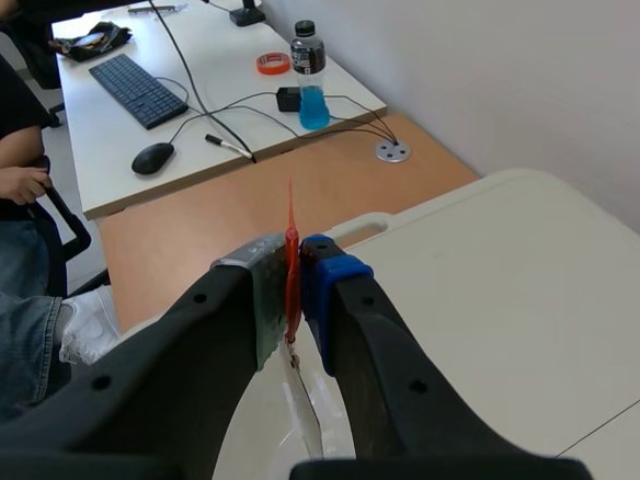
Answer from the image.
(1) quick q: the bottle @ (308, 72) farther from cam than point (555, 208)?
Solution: Yes
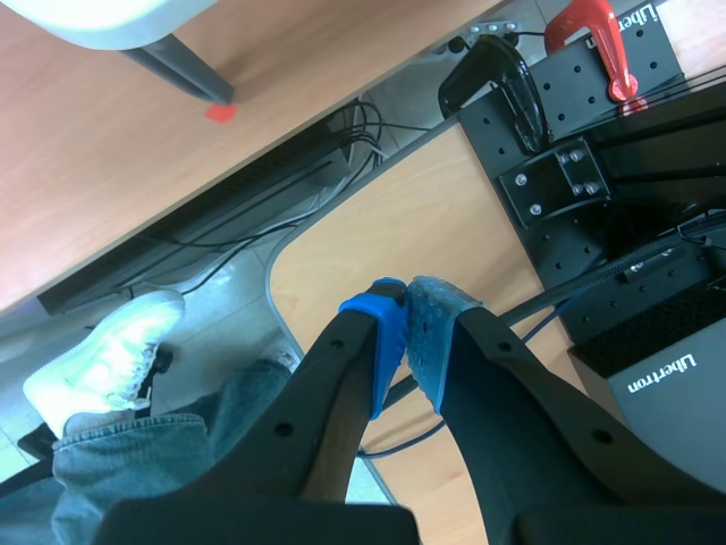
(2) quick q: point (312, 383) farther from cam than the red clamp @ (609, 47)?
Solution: No
